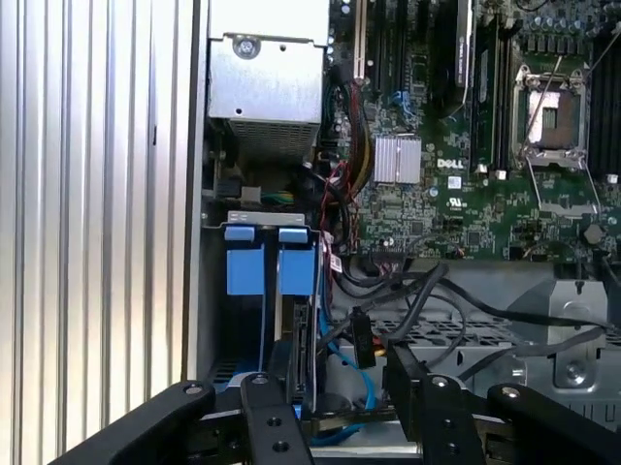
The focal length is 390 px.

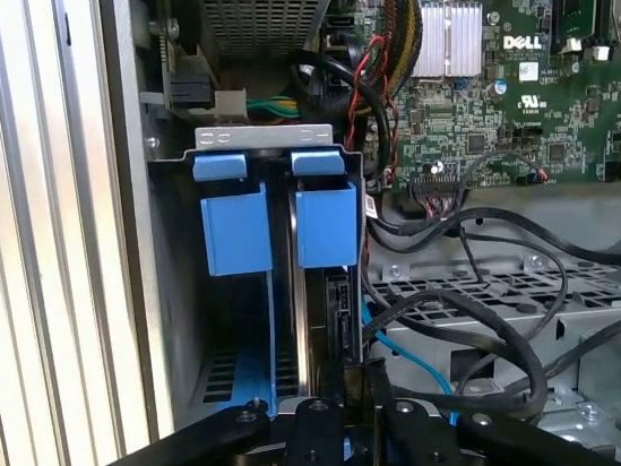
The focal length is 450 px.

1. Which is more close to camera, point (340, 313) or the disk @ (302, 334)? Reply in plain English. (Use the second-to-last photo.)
The disk @ (302, 334).
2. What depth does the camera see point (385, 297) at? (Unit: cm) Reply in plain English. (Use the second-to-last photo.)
37.4 cm from the camera.
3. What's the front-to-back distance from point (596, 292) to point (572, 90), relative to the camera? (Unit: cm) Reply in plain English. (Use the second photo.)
Point (572, 90) is farther by 3.9 cm.
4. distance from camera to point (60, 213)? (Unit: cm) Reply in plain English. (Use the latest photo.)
Roughly 28.1 cm from the viewpoint.
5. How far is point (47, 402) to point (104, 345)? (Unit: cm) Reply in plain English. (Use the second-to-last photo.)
Roughly 7.0 cm in a straight line.
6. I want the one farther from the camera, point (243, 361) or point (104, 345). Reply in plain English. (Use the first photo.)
Point (104, 345) is further away.
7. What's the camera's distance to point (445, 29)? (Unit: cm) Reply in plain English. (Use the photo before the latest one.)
32.8 cm from the camera.
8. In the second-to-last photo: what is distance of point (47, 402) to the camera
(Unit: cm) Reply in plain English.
Estimated at 34.3 cm.
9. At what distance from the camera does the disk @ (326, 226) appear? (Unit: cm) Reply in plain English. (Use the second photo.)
The disk @ (326, 226) sits about 14.8 cm away.
